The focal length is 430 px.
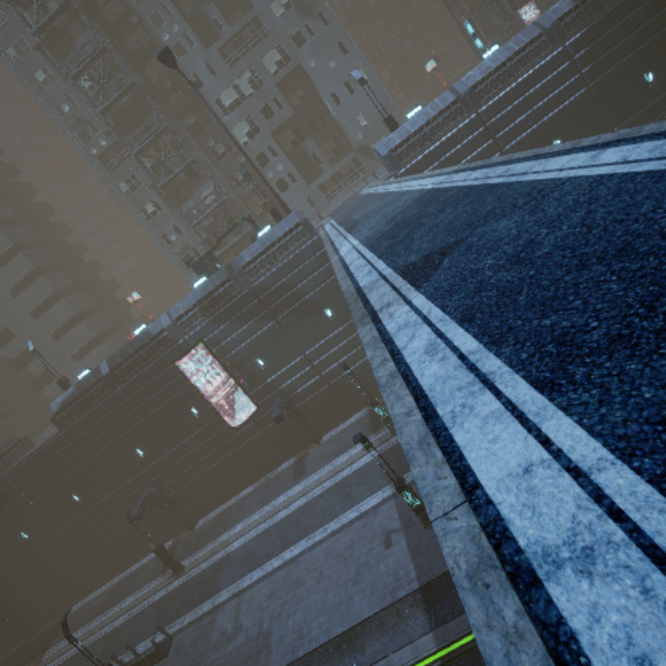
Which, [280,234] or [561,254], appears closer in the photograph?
[561,254]

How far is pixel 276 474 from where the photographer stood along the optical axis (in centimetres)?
3210

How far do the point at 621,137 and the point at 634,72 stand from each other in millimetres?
27197

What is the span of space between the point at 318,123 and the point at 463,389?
4443cm

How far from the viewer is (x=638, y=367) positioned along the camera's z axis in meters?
2.95

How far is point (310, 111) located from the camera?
4197 cm

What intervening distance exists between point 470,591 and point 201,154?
40945mm

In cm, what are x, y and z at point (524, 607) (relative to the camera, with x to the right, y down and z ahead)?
(90, 129, 224)

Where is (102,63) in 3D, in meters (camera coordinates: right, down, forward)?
(-19.77, -23.10, 33.35)

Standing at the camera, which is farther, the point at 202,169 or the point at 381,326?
the point at 202,169

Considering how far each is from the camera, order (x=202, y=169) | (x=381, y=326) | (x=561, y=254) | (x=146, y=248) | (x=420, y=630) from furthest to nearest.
(x=146, y=248) > (x=202, y=169) > (x=420, y=630) > (x=381, y=326) > (x=561, y=254)

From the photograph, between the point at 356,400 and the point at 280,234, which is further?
the point at 356,400

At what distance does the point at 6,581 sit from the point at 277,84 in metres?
48.3

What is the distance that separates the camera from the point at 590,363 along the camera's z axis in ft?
10.6

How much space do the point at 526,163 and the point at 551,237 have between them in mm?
4316

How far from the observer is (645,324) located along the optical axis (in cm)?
321

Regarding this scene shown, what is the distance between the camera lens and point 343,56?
36.7 meters

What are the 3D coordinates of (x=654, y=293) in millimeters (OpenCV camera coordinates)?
(2388, -314, 3400)

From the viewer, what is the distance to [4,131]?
61484 millimetres

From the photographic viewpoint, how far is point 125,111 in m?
35.5

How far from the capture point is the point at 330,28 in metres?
36.0

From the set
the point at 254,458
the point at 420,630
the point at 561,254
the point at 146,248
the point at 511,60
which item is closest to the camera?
the point at 561,254

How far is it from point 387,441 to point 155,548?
16.8 meters
